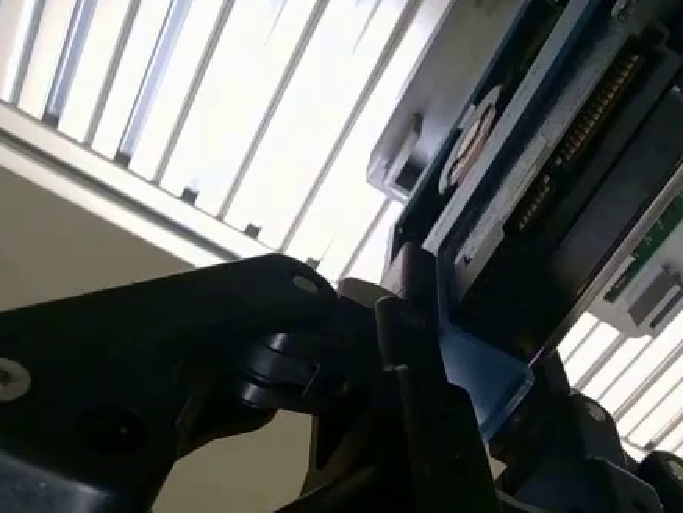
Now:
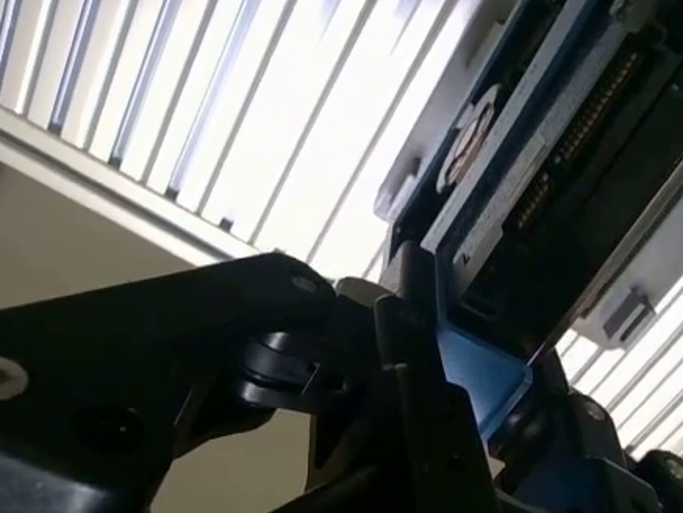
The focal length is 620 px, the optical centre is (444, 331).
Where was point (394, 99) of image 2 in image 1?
[393, 40]
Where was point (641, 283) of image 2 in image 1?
[674, 261]
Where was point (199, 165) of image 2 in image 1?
[159, 121]
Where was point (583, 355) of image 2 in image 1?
[603, 344]
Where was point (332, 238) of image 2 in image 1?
[319, 209]
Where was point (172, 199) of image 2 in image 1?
[129, 163]
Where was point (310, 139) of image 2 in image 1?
[292, 90]
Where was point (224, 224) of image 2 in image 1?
[191, 193]
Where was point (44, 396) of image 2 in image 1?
on the gripper
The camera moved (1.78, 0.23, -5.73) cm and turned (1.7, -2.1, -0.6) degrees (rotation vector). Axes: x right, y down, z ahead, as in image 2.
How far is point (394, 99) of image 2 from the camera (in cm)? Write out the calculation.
Same point in image 1: (393, 40)
Lens distortion: small
Without the rotation = (393, 40) rotated by (-1.7, 2.1, 0.6) degrees = (419, 62)
Shift in y = 62 − 99 = -37 px
Pixels from centre = 62 − 331 = -269 px
Depth = (focal length × move down − pixels from centre × move ahead) / shift = (620 × 0.23 − (-269) × (-5.73)) / (-37) = (142.6 − 1541.37) / (-37) = -1398.77 / (-37) = 37.8 cm
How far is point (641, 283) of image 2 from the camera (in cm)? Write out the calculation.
Same point in image 1: (674, 261)
Lens distortion: small
Without the rotation = (674, 261) rotated by (-1.7, 2.1, 0.6) degrees = (700, 281)
Shift in x = 700 − 641 = 59 px
Pixels from centre = 700 − 444 = 256 px
Depth = (focal length × move right − pixels from centre × move ahead) / shift = (620 × 1.78 − 256 × (-5.73)) / 59 = (1103.6 − (-1466.88)) / 59 = 2570.48 / 59 = 43.6 cm
